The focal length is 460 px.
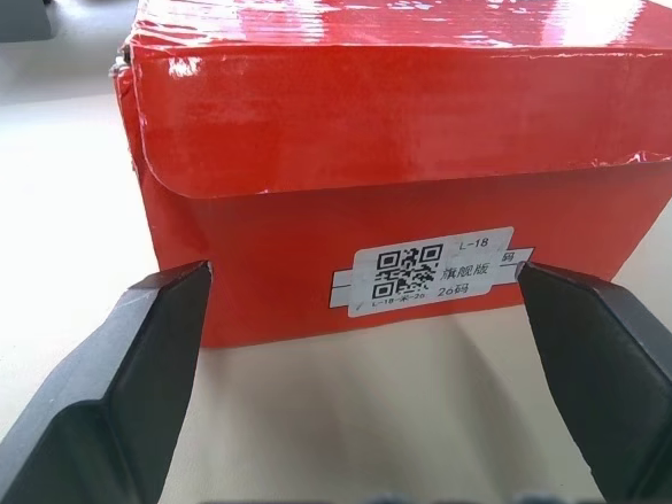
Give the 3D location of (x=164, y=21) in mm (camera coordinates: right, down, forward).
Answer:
(-36, -49, 94)

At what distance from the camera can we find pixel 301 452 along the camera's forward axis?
0.109m

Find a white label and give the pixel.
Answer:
(431, 271)

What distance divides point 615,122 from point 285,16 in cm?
7.8

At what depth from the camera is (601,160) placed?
0.104 metres

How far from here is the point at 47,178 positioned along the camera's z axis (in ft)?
0.610

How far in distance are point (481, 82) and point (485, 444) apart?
86mm

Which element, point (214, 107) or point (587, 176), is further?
point (587, 176)

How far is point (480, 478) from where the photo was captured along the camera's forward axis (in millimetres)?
107

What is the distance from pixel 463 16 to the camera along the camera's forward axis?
0.111 meters

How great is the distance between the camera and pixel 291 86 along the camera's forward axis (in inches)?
3.28

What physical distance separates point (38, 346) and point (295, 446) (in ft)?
0.260

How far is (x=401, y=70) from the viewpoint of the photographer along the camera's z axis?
0.086 metres

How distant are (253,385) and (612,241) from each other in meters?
0.112

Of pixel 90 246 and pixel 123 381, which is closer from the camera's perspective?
pixel 123 381

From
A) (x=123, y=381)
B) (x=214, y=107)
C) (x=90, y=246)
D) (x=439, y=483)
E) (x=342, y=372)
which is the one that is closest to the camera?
(x=123, y=381)

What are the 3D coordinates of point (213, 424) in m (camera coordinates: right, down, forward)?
(-0.031, 0.044, 0.113)

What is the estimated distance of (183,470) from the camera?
104 mm
